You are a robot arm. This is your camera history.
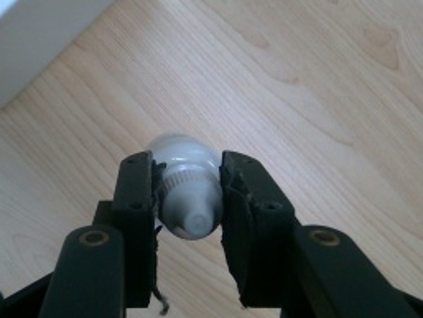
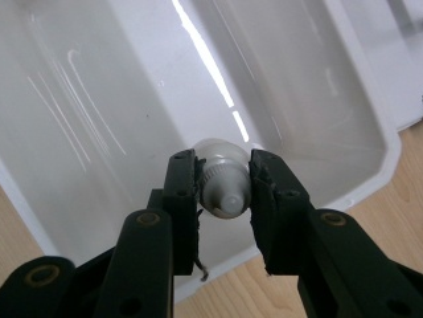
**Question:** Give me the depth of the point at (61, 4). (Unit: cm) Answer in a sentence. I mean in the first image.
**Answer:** The camera is separated from the point at (61, 4) by 15.1 centimetres.

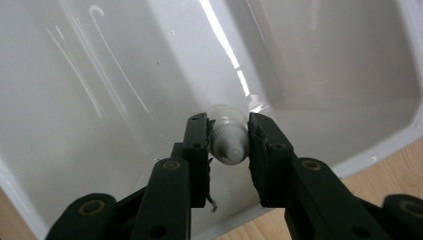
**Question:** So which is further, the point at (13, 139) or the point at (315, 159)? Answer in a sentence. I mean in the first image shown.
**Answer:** Comparing how far the point at (13, 139) and the point at (315, 159) are from the camera, the farther is the point at (315, 159).

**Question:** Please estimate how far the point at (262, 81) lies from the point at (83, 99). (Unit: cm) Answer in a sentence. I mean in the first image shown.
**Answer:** A string stretched from the point at (262, 81) to the point at (83, 99) would measure 12.7 centimetres.

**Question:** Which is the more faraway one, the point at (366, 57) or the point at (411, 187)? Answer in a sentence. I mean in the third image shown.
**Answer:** Ranking the point at (366, 57) and the point at (411, 187) by depth, the farther comes out as the point at (411, 187).

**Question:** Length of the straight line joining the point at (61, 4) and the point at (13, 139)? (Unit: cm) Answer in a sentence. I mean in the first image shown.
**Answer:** As the crow flies, the point at (61, 4) to the point at (13, 139) is 11.8 centimetres.

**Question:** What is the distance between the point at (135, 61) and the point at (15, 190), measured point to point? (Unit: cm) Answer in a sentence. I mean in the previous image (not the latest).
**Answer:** The Euclidean distance from the point at (135, 61) to the point at (15, 190) measures 15.5 centimetres.

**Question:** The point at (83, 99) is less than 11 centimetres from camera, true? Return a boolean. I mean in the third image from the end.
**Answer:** false

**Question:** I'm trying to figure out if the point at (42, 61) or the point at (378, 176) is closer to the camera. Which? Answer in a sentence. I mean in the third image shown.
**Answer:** Comparing the point at (42, 61) and the point at (378, 176), the smaller distance from the camera belongs to the point at (42, 61).

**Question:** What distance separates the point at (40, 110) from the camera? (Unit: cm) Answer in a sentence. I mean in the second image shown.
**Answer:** Seen from the camera, the point at (40, 110) lies at a depth of 21.9 centimetres.

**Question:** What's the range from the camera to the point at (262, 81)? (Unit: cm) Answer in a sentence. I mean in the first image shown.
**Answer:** The camera sees the point at (262, 81) at a depth of 26.3 centimetres.

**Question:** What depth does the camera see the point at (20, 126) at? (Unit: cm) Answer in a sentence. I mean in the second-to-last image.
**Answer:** Along the camera's viewing axis, the point at (20, 126) is 16.8 centimetres out.

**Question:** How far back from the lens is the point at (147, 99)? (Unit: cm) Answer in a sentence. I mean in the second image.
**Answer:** The picture puts the point at (147, 99) at a depth of 25.2 centimetres.

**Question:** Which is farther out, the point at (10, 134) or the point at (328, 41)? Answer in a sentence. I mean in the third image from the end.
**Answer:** Of the point at (10, 134) and the point at (328, 41), the one sitting further away is the point at (328, 41).

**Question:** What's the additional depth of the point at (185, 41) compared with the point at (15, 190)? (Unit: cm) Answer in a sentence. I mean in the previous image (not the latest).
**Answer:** Taking the point at (15, 190) as the reference, the point at (185, 41) is farther away by 11.9 centimetres.

